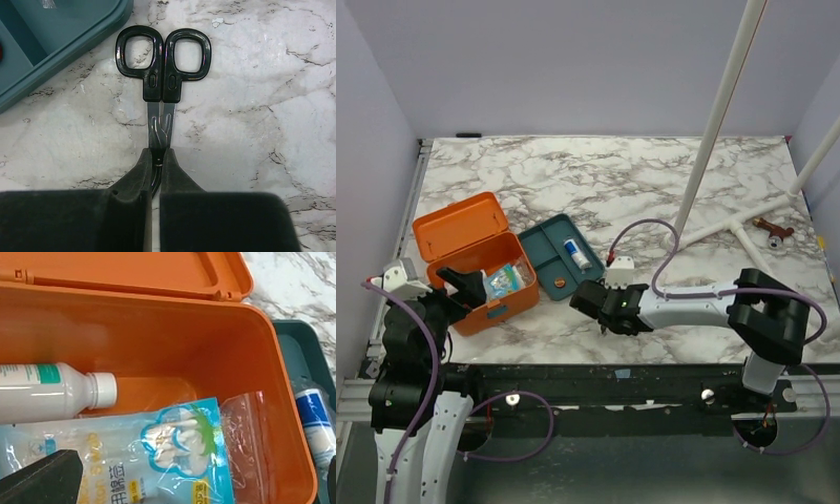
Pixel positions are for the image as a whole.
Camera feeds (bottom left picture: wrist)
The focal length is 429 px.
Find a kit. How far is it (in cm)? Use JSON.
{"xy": [284, 418], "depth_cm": 32.0}
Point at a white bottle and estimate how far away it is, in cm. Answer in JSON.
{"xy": [30, 392], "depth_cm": 29.9}
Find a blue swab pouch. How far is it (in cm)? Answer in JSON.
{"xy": [138, 473], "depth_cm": 30.3}
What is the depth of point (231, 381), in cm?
36.9
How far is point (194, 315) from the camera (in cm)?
31.4
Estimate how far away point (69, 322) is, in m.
0.283
